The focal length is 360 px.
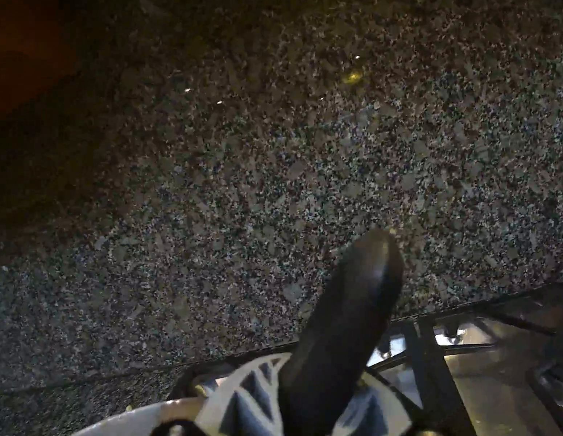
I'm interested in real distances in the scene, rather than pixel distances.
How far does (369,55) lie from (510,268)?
1.091 feet

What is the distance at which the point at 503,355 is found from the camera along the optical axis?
305 millimetres

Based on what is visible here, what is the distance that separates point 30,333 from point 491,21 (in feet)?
2.778

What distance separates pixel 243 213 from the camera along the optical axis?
48.3cm

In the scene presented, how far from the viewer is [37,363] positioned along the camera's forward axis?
58.8 centimetres

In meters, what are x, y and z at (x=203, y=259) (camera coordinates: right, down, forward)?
(-0.112, 0.057, 0.503)

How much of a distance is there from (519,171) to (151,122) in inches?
18.94

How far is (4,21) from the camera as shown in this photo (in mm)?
341

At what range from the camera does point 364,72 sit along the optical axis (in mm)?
430

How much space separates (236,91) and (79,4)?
259 mm

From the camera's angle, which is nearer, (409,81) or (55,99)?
(409,81)

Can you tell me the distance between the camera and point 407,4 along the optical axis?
408 mm

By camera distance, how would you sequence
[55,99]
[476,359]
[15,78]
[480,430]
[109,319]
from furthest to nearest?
1. [109,319]
2. [55,99]
3. [15,78]
4. [476,359]
5. [480,430]

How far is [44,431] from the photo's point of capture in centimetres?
44.9

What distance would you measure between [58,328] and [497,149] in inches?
28.32

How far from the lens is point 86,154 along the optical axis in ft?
1.639

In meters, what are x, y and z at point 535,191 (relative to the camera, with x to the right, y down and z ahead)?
(0.327, -0.041, 0.421)

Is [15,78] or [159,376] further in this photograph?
[159,376]

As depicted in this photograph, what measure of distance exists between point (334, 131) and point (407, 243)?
17.4 cm

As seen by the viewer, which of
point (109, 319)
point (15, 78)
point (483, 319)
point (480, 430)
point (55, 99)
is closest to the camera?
point (480, 430)

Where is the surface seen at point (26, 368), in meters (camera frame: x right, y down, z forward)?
(-0.488, 0.272, 0.596)

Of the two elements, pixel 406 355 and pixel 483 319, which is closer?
pixel 406 355

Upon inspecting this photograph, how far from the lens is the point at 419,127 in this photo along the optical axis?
0.432 metres
